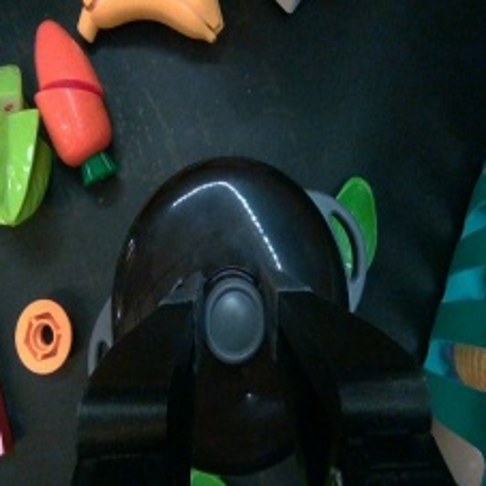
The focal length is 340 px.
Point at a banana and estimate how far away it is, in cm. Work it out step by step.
Position in the image: (187, 3)
Edge pixels: (82, 8), (219, 8)
Apparent size = 219 - 82 = 137 px
Actual size ≈ 8.6 cm
Distance = focal length × actual size / apparent size = 340 × 8.6 / 137 = 21.3 cm
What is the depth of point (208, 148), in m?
0.219
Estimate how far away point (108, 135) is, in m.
0.205
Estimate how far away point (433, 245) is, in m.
0.216
